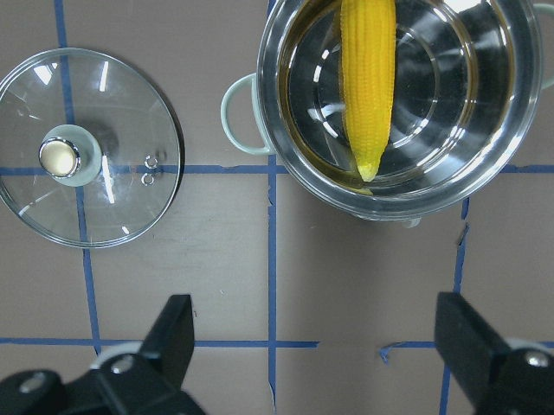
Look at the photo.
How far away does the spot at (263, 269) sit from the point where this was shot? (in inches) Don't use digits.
Twenty-one inches

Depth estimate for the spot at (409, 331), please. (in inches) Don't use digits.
Twenty-one inches

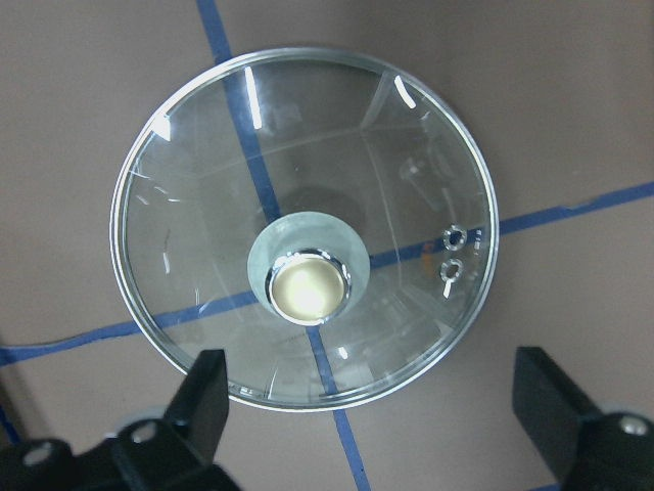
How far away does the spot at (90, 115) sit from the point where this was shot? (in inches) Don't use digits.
Ten inches

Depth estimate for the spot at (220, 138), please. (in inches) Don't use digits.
Ten inches

